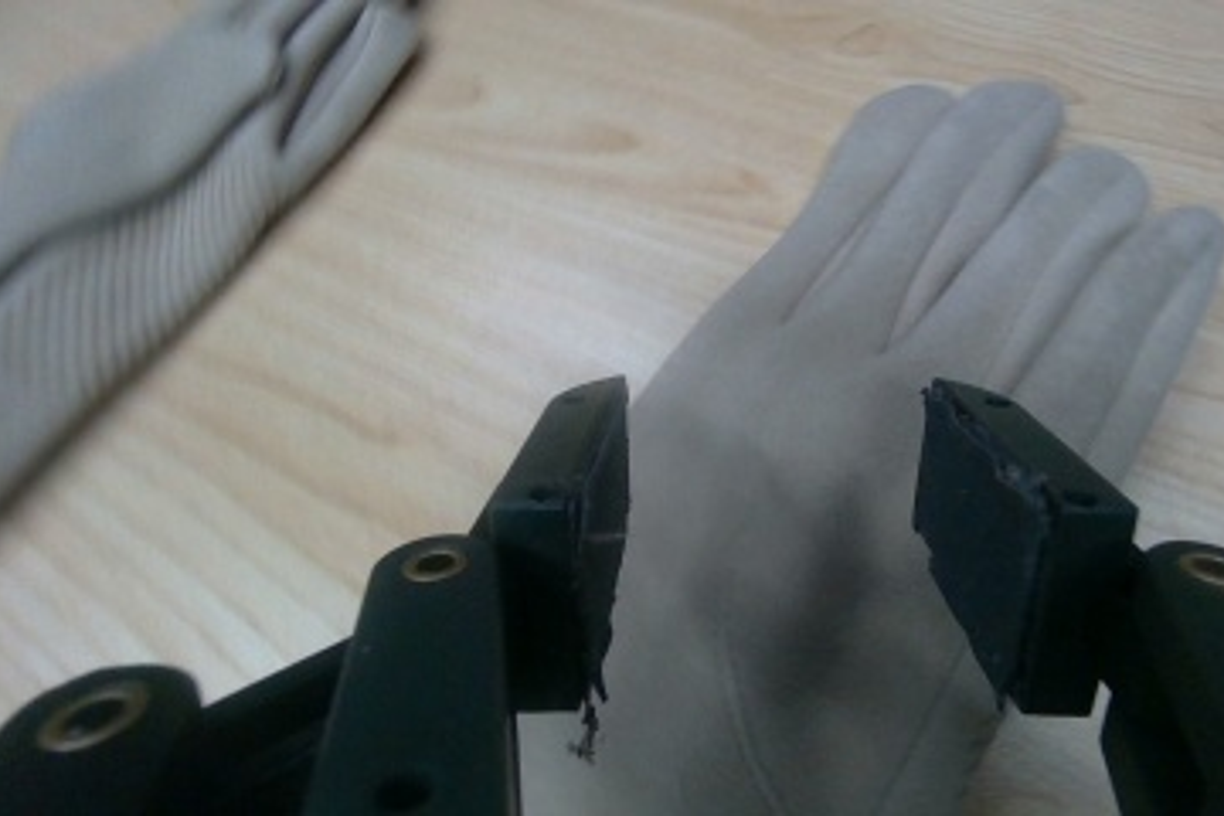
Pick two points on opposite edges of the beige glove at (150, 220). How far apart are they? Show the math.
True span ≈ 6.5 cm
Endpoints: (34, 111), (217, 283)
Span in the image = sqrt((217 - 34)^2 + (283 - 111)^2) = 251 px
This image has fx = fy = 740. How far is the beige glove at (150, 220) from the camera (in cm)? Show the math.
Depth = focal length * true span / span in the image = 740 * 6.5 / 251 = 19.2 cm
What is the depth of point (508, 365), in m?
0.16
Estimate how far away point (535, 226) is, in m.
0.18
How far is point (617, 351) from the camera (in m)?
0.16
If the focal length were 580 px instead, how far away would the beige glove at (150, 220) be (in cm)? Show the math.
Depth = focal length * true span / span in the image = 580 * 6.5 / 251 = 15.0 cm
